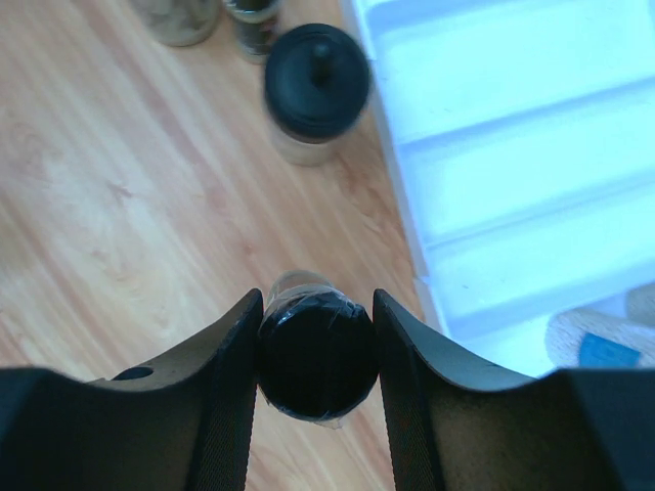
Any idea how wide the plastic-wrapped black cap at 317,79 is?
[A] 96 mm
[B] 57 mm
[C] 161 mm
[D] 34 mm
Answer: [B]
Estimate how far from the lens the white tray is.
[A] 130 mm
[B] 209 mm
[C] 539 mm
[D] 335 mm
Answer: [D]
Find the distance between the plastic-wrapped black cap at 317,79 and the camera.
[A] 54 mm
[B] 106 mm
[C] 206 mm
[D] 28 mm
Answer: [C]
